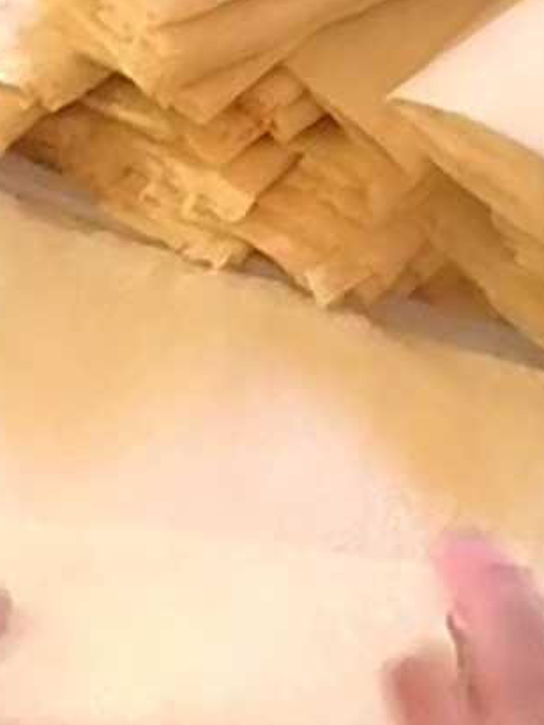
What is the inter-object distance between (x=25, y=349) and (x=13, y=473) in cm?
6.7

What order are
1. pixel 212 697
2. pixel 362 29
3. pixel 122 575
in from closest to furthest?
pixel 212 697
pixel 122 575
pixel 362 29

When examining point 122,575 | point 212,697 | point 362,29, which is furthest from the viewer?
point 362,29

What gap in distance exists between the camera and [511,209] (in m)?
0.502

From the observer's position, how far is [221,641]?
413 millimetres

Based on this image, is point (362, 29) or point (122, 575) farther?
point (362, 29)

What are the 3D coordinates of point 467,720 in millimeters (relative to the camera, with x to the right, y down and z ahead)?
(65, 118, 360)

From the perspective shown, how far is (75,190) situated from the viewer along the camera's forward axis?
0.587m

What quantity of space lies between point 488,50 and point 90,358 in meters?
0.238

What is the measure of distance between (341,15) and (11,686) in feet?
1.099

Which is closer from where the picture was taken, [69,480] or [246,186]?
[69,480]

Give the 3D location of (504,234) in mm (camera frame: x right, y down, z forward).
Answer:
(112, -62, 520)

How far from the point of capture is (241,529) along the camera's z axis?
1.516ft

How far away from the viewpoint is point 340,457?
0.501 metres

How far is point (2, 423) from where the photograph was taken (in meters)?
0.488

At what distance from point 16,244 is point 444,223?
21.2 cm

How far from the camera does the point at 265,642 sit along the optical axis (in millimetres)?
414

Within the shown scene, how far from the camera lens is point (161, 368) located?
51.5 centimetres

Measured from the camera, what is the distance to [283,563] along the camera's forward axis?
452mm

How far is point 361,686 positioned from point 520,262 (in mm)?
231

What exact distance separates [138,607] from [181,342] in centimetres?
14.6

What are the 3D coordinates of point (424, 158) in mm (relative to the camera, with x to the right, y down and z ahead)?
(72, -96, 514)
